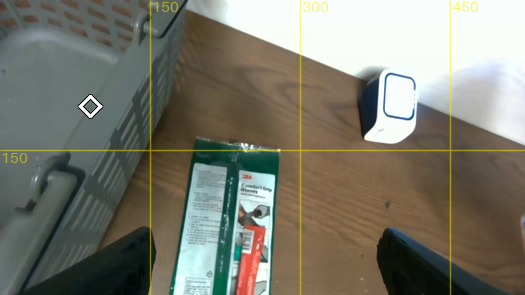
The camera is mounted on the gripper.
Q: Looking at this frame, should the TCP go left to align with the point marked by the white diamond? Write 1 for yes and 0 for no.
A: 1
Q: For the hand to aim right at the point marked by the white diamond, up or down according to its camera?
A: up
